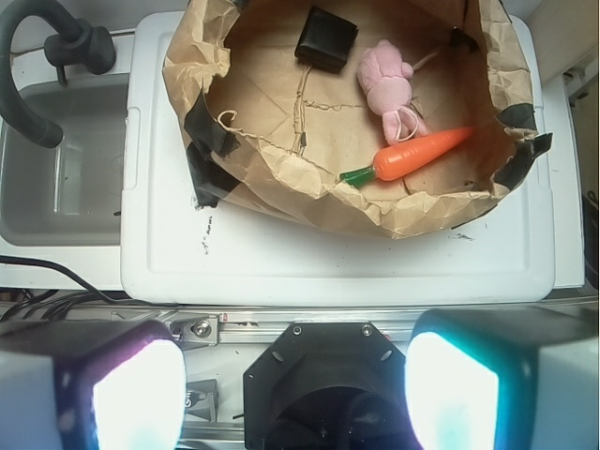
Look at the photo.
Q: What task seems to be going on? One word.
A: Picking
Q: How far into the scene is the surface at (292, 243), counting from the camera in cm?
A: 28.5
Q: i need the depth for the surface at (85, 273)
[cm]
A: 29.3
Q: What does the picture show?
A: A robot gripper's view of an open paper bag containing a pink stuffed toy, an orange carrot and a small black object, next to a grey sink.
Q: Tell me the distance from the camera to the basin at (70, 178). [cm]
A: 30.5
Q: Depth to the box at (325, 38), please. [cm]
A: 28.3
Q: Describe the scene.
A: An open brown paper bag patched with black tape sits on a white surface, holding a pink stuffed toy, a toy-like carrot and a small black object. A grey sink with a dark faucet is on the left. Parts of the gripper, with brightly glowing tips, are visible along the bottom.
